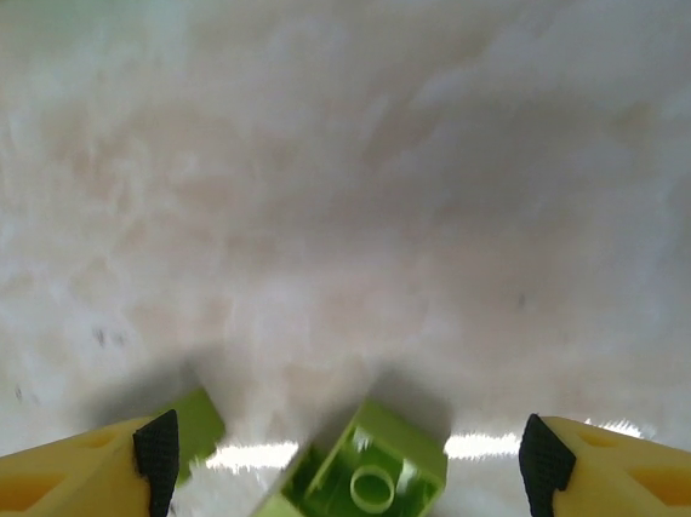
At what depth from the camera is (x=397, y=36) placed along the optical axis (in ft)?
0.478

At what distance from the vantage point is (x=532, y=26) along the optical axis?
136 mm

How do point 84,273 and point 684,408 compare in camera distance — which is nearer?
point 684,408

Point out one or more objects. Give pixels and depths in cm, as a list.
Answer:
- upturned lime green lego [357, 492]: 14.1 cm

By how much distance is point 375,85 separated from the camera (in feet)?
0.488

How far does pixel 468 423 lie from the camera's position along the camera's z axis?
0.499ft

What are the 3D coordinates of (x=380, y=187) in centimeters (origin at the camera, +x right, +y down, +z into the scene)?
(1.1, -2.3, 15.2)

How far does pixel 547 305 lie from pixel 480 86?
0.224 ft

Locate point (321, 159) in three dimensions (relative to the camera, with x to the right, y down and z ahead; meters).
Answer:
(-0.008, -0.032, 0.156)

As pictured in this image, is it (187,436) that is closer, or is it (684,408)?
(684,408)

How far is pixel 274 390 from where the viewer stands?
16.9 centimetres

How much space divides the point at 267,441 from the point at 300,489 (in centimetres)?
2.9

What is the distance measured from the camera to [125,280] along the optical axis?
0.590 feet

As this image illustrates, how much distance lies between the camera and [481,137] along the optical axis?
0.142 m

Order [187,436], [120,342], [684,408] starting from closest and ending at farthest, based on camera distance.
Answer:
[684,408], [187,436], [120,342]

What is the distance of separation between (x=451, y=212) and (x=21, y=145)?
0.168m

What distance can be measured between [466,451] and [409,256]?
6.6 centimetres

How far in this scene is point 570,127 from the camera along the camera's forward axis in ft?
0.446
